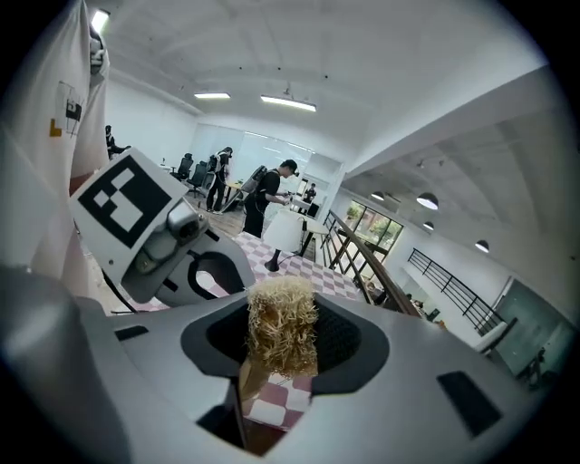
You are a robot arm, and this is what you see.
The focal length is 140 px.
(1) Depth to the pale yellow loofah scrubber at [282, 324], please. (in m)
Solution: Approximately 0.084m.
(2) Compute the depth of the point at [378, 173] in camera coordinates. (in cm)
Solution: Around 429.4cm.
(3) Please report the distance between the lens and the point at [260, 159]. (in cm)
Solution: Close to 372.1cm.
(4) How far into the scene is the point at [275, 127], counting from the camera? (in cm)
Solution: I'd estimate 322.7cm.
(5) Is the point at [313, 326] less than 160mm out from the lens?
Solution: Yes
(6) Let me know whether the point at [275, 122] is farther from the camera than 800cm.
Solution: No
